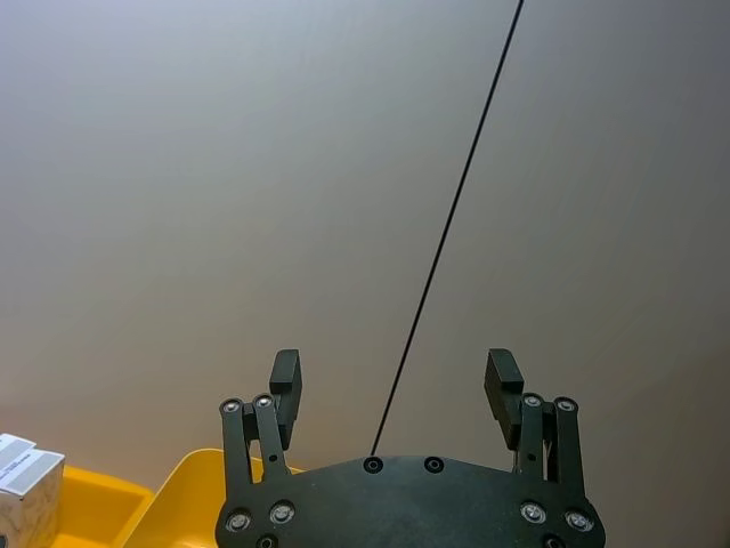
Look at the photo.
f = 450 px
(1) What's the depth of pixel (x=479, y=312) in this frame?
a: 49.6cm
b: 24.7cm
c: 99.6cm
d: 12.3cm
Solution: a
(2) What's the distance from my viewpoint to pixel (x=673, y=40)?
a: 65.1cm
b: 44.5cm
Solution: b
(3) distance camera pixel (x=137, y=33)
a: 95.4cm
b: 139.0cm
c: 65.5cm
d: 45.0cm
Solution: d
